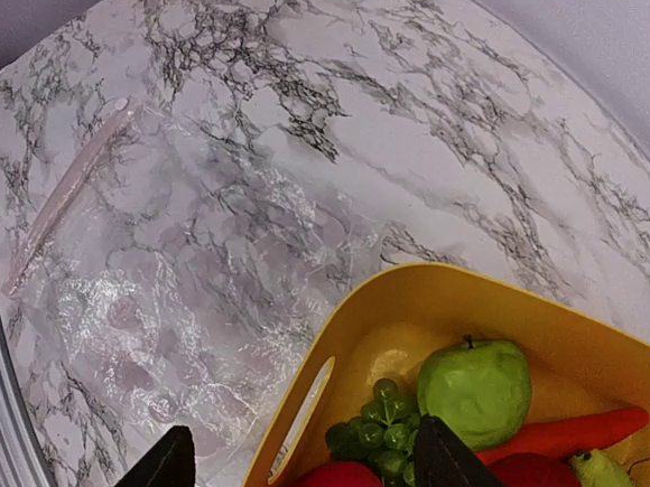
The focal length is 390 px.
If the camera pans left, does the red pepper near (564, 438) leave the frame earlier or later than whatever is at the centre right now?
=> earlier
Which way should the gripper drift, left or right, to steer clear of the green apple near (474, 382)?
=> left
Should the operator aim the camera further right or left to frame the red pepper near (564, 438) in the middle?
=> right
